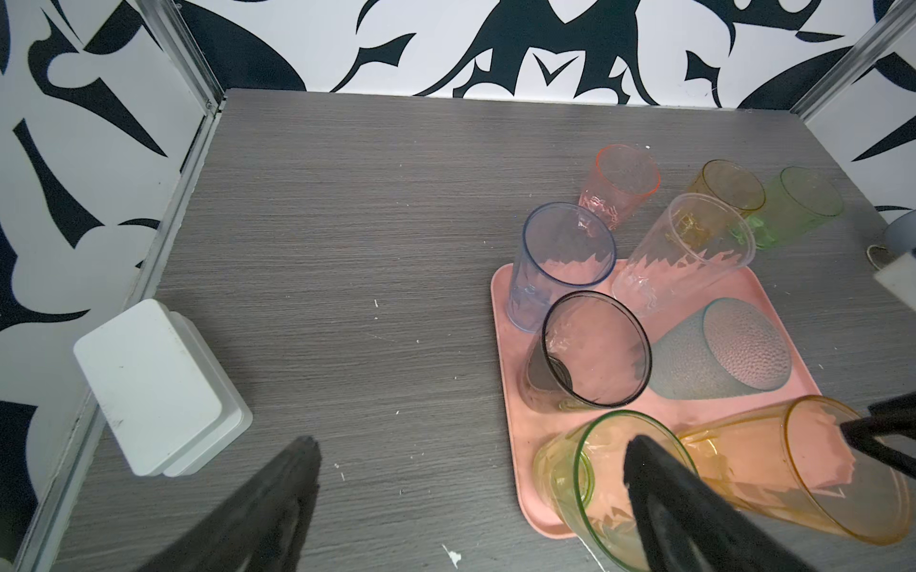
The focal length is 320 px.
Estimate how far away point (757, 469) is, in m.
0.24
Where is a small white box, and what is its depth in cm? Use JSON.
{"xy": [176, 412], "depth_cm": 26.4}
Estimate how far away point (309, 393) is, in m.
0.33
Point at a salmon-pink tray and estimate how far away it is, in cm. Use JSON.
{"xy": [532, 427], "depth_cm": 33.9}
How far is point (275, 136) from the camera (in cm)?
49.1
